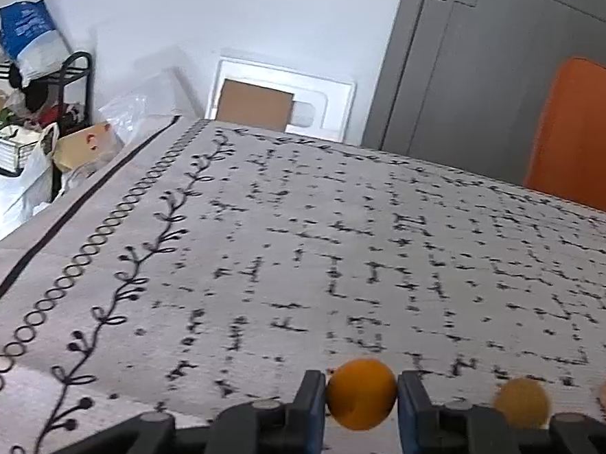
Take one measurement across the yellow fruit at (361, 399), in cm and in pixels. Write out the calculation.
Real size ≈ 2.1 cm
Edges: (361, 359), (361, 431)
Size in the image = 431 − 359 = 72 px
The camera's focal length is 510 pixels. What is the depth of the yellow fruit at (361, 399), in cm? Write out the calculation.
Depth = focal length × real size ÷ size in the image = 510 × 2.1 ÷ 72 = 14.9 cm
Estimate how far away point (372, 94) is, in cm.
163.6
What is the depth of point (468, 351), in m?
0.264
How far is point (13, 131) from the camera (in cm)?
125.2
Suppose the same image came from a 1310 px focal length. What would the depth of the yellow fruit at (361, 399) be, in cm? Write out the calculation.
Depth = focal length × real size ÷ size in the image = 1310 × 2.1 ÷ 72 = 38.2 cm
